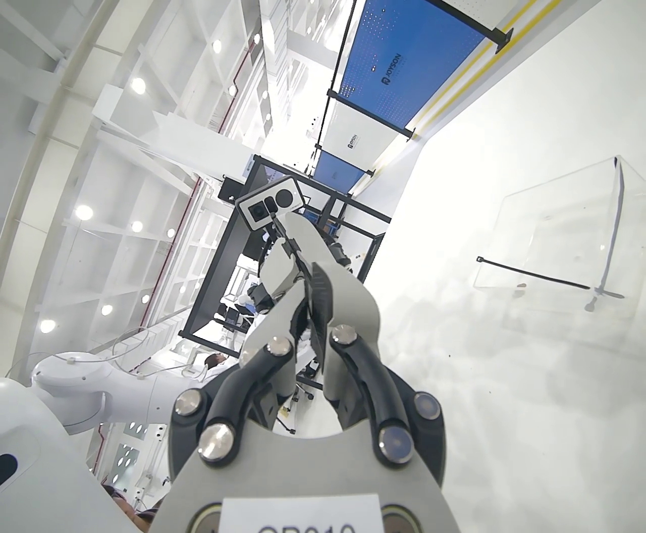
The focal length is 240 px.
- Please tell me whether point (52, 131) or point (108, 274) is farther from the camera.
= point (108, 274)
